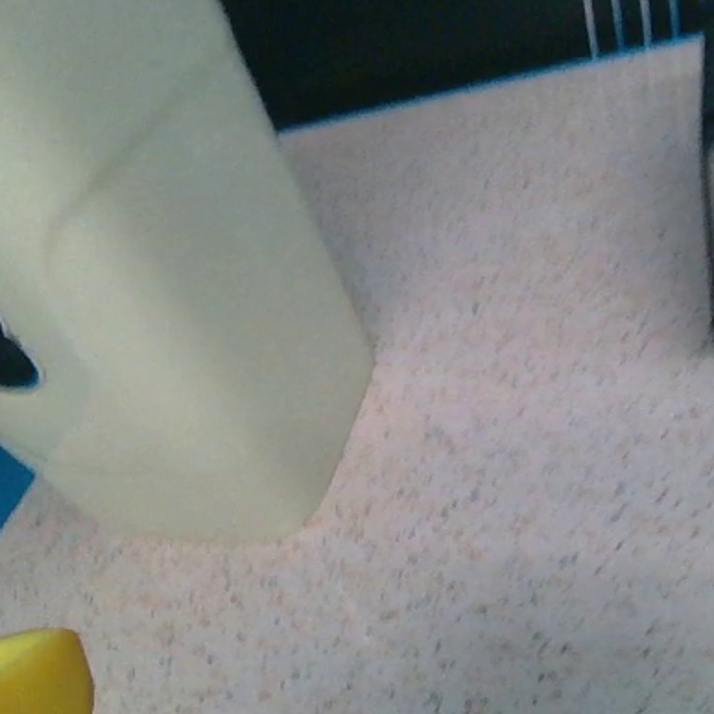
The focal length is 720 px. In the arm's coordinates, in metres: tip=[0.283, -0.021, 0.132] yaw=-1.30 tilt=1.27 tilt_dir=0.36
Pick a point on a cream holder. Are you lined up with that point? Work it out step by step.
Cream holder: pixel (119, 301)
Going straight down, the gripper lands: below the image
Error right in the image ≈ -0.098 m
Error up in the image ≈ 0.123 m
Image right, in the arm's axes = (cos(yaw), sin(yaw)) = (cos(-1.30), sin(-1.30)) = (0.267, -0.964)
Image up, in the arm's axes = (-sin(yaw), cos(yaw)) = (0.964, 0.267)
Move = error right · image right + error up · image up = -0.098 · (0.267, -0.964) + 0.123 · (0.964, 0.267) = (0.092, 0.127) m
New position = tip + move = (0.283, -0.021) + (0.092, 0.127) = (0.375, 0.106) m
Distance to move = √(0.092² + 0.127²) = 0.157 m
Lined up (within 0.02 m)? 0.157 ≥ 0.02, so no
